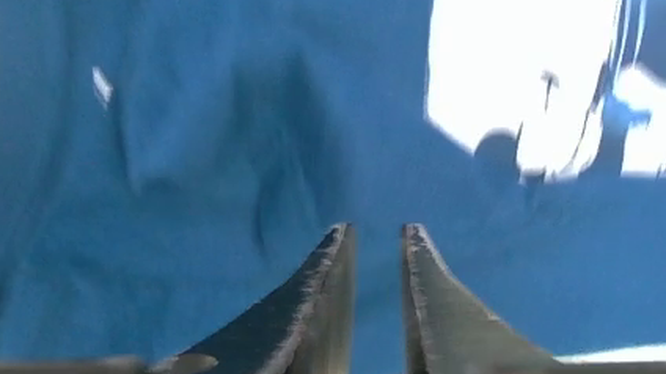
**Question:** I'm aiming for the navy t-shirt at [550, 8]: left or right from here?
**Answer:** Right.

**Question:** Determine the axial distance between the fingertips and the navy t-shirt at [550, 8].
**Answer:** About 14.5 cm.

